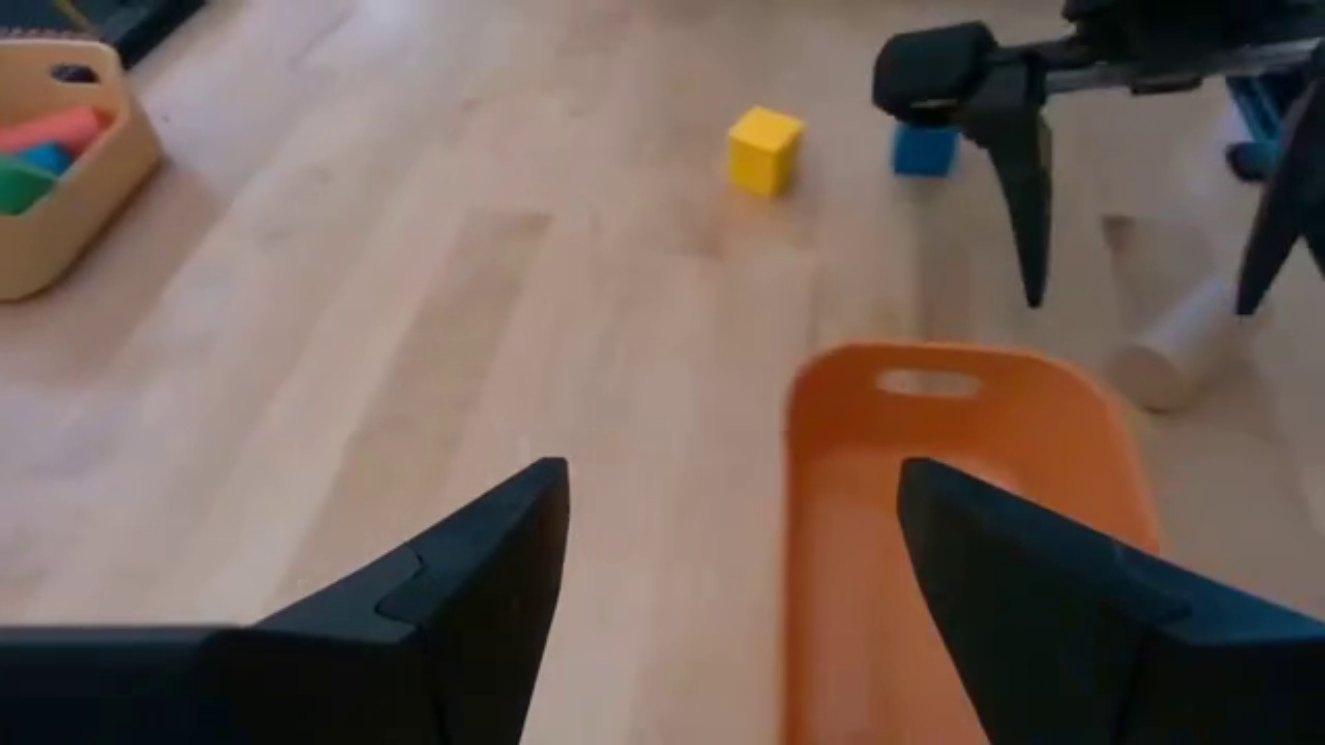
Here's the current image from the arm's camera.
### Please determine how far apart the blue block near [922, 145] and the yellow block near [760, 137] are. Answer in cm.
8.8

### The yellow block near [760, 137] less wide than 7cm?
Yes

